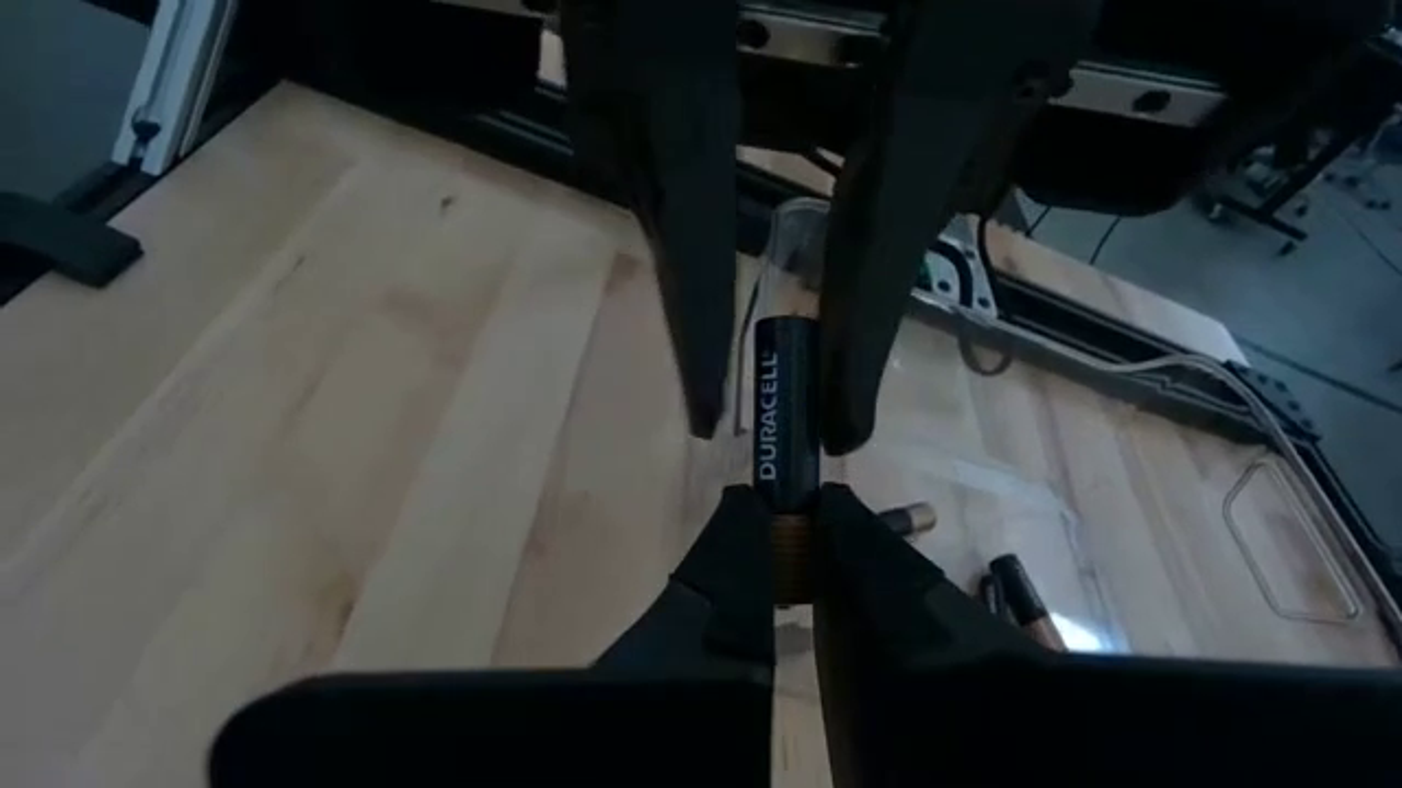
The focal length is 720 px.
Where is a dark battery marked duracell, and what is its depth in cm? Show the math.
Pixel: (785, 335)
Edges: (785, 316), (785, 605)
Apparent size = 605 - 316 = 289 px
Real size ≈ 4.2 cm
Depth = focal length · real size / apparent size = 720 · 4.2 / 289 = 10.5 cm
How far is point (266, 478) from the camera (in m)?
0.242
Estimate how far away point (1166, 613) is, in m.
0.373
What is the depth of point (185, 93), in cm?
31.1
